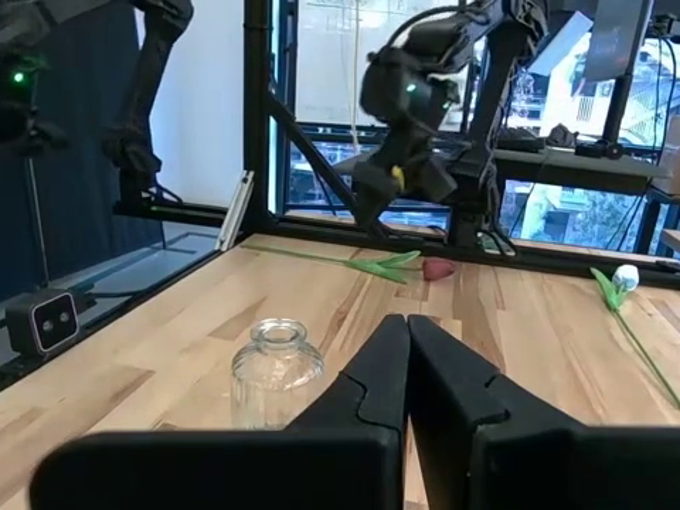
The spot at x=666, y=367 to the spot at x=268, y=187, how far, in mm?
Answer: 624
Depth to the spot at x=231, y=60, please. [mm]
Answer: 3051
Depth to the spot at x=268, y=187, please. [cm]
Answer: 80.3
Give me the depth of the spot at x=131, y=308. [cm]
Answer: 52.5
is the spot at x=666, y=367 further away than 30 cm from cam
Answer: yes
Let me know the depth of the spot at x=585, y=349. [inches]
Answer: 19.5
